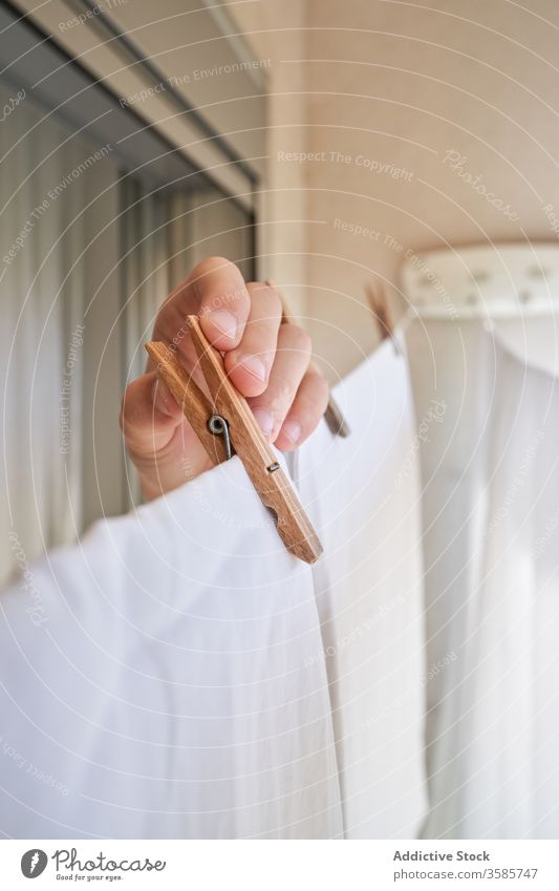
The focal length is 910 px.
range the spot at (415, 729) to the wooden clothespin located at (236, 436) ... 148 mm.
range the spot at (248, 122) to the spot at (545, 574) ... 191 mm.
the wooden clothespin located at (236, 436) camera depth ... 246 mm.
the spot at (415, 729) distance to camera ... 329 mm.
